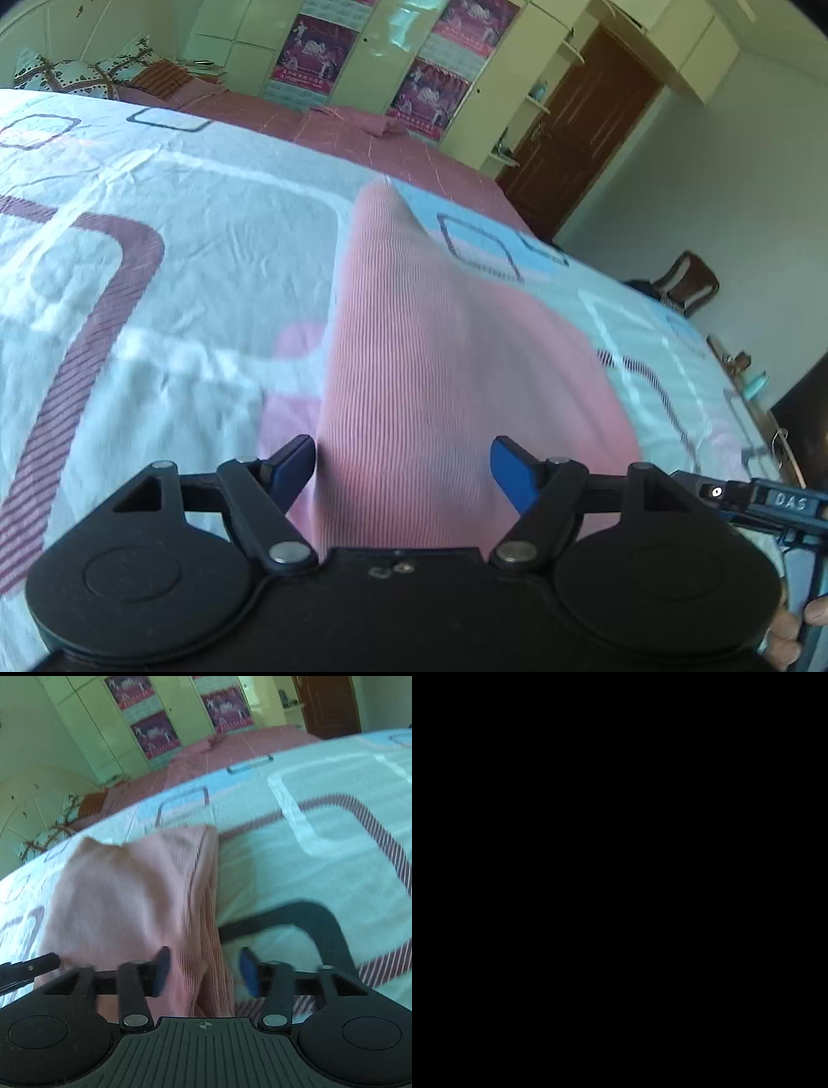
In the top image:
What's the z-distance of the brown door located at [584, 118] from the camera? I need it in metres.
2.47 meters

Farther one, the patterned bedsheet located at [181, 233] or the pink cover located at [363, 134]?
the pink cover

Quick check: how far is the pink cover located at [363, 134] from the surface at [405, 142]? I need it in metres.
0.28 meters

